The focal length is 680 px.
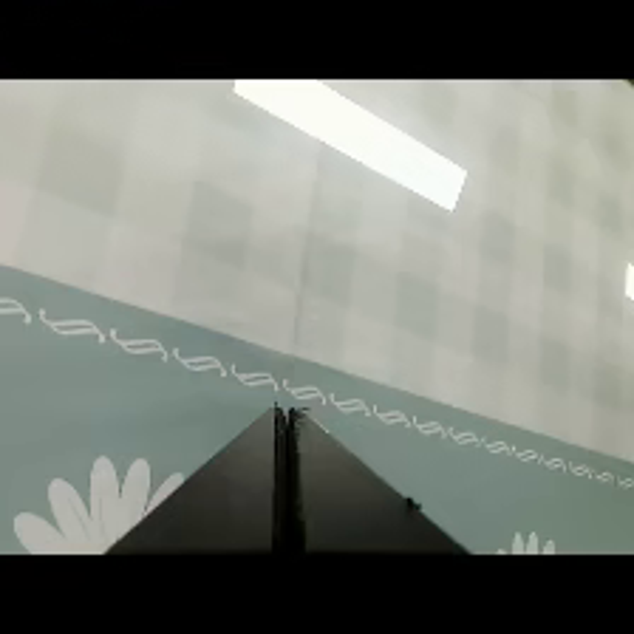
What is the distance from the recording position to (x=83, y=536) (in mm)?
303

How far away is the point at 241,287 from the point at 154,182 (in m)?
0.072

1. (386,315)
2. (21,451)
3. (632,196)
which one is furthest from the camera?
(632,196)

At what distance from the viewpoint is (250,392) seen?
0.368m

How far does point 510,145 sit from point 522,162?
0.70 inches

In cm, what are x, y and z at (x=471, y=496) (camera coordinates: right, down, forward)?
(11.8, 11.4, 45.7)

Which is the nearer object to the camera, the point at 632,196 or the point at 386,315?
the point at 386,315

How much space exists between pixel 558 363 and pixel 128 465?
1.186 ft

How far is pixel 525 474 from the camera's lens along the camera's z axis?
49.4cm

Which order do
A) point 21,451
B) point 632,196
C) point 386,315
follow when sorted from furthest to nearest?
point 632,196
point 386,315
point 21,451

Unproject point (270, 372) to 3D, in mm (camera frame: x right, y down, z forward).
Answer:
(-14, 25, 377)

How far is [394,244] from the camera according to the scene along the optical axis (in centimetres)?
44.9

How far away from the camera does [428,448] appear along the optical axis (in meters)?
0.441

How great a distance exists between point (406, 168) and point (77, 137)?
22.6 cm

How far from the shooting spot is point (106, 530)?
0.310 m

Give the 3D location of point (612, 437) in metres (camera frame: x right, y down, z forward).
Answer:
(0.264, 0.091, 0.567)

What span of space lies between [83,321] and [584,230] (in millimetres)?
446

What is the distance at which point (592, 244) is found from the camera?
59.1 centimetres

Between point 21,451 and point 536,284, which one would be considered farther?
point 536,284

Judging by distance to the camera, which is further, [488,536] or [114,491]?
[488,536]

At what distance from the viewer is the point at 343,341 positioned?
412mm

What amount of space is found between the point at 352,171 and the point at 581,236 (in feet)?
0.842

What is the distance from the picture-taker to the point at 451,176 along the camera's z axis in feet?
1.615
